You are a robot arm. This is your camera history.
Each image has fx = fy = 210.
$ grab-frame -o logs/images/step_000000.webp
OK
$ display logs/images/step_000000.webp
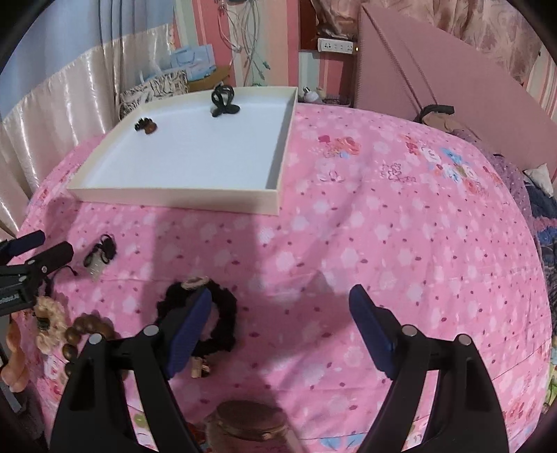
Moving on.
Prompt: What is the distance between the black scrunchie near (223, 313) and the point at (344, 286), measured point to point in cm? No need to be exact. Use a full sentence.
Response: Measured point to point, the black scrunchie near (223, 313) and the point at (344, 286) are 9 cm apart.

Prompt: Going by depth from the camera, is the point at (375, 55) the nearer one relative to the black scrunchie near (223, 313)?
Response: No

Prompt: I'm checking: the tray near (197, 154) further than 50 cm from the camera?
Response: No

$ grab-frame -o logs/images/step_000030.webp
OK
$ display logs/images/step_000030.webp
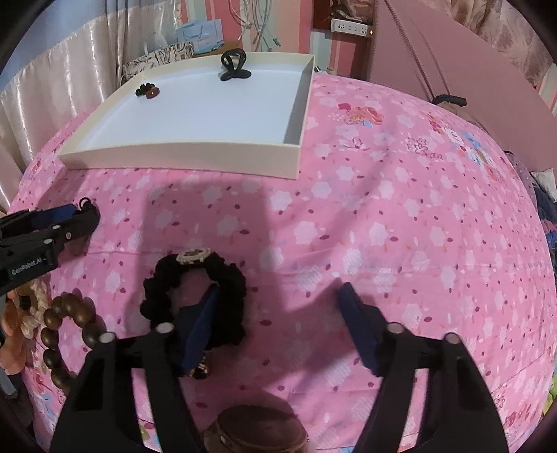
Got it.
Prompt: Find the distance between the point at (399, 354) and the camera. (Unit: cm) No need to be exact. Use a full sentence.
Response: Measured from the camera, the point at (399, 354) is 6 cm away.

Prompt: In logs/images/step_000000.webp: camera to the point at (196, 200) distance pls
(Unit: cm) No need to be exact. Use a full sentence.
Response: The picture puts the point at (196, 200) at a depth of 19 cm.

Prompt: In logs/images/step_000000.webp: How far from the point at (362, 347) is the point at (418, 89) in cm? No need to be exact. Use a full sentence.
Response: Between the point at (418, 89) and the point at (362, 347), the distance is 96 cm.

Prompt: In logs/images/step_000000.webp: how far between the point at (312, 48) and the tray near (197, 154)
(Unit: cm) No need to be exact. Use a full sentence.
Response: A straight line from the point at (312, 48) to the tray near (197, 154) would be 80 cm long.

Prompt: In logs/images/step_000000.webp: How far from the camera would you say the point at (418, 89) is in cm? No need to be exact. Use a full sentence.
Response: The picture puts the point at (418, 89) at a depth of 60 cm.

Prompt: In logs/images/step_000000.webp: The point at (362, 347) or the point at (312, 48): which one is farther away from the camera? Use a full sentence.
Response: Looking at the point at (362, 347) and the point at (312, 48), the one further back is the point at (312, 48).

